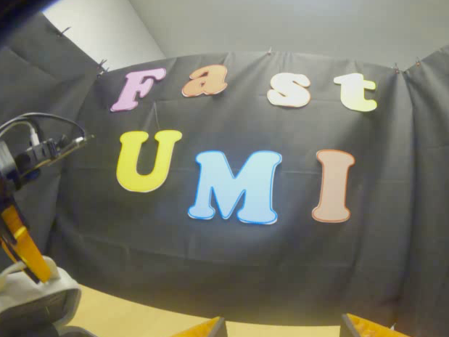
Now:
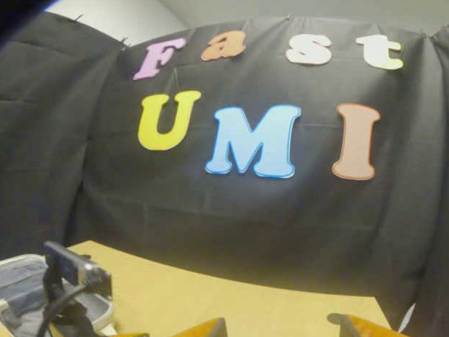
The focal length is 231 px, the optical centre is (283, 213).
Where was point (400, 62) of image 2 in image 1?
[374, 103]
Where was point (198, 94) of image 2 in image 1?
[179, 135]
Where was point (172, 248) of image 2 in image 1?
[158, 291]
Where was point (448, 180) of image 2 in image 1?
[417, 217]
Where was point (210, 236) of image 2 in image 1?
[197, 279]
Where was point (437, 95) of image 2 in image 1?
[407, 136]
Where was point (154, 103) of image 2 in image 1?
[133, 140]
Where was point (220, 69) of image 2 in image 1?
[201, 107]
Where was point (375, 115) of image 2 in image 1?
[350, 160]
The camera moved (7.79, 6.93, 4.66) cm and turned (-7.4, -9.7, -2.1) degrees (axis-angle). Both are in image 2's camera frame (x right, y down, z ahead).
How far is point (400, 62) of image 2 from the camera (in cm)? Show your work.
Same point in image 1: (374, 103)
Lens distortion: too large to triangulate
Estimated depth ≈ 67.0 cm
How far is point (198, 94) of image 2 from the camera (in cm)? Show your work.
Same point in image 1: (179, 135)
Lens distortion: too large to triangulate
Estimated depth ≈ 80.9 cm
